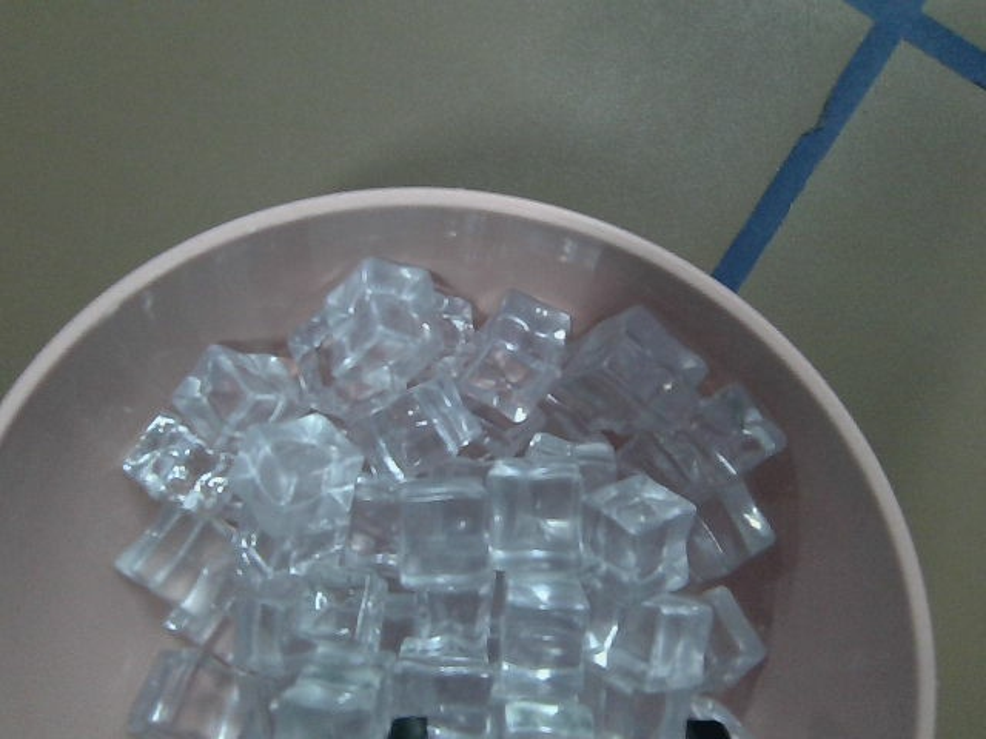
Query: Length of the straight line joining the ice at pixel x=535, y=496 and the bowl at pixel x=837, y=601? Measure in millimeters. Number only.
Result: 72
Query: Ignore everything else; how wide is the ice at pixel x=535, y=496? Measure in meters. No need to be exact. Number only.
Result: 0.02
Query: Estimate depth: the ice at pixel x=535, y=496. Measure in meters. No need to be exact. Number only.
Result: 0.17
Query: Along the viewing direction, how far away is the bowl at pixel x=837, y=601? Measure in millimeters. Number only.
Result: 161
